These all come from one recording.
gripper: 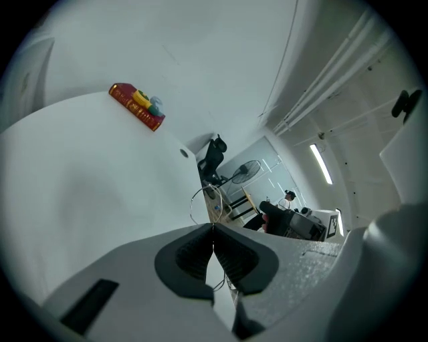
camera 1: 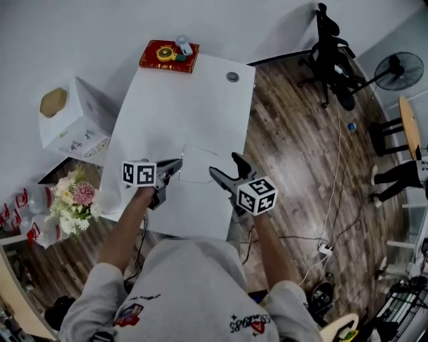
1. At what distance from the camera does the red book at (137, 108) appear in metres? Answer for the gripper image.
around 0.325 meters
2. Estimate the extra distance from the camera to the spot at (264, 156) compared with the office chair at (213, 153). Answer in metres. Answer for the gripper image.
around 1.628 meters
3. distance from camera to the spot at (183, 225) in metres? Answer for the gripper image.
around 0.269 meters
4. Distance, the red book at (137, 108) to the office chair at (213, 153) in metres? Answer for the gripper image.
around 1.372 meters
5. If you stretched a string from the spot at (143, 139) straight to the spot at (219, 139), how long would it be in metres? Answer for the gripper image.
around 1.317 meters
